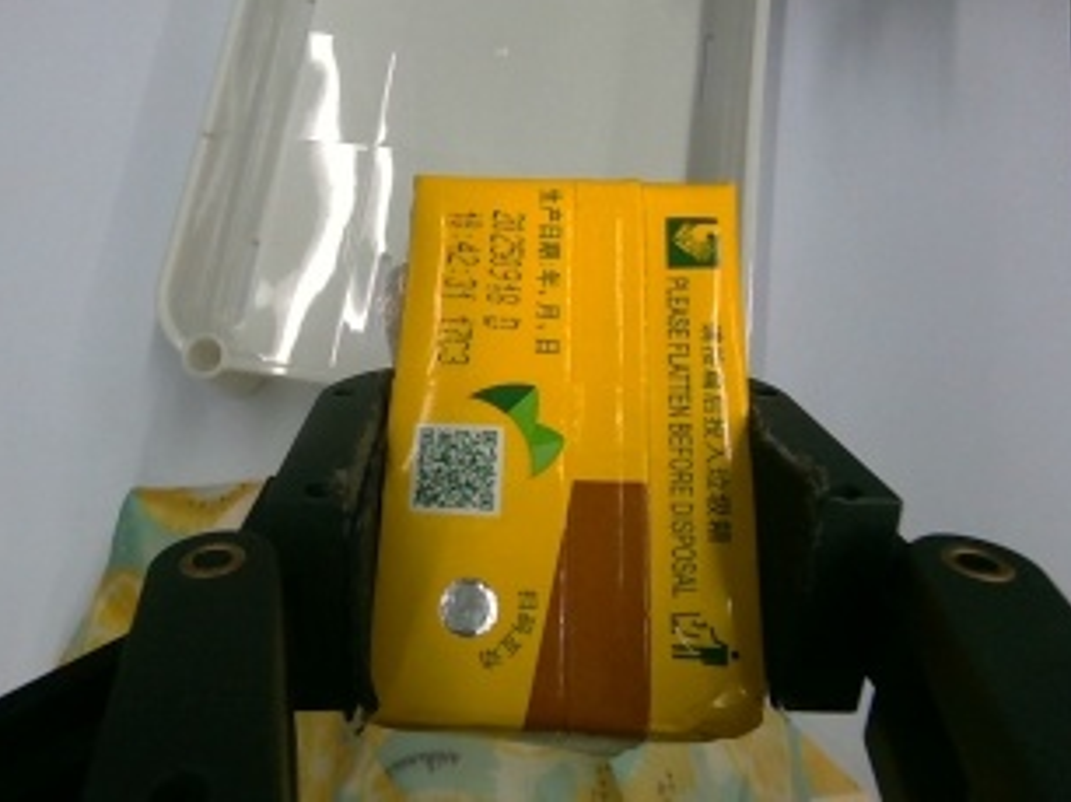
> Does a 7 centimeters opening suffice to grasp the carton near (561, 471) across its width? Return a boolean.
true
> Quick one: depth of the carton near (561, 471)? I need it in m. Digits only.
0.086
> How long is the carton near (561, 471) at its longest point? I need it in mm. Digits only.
65
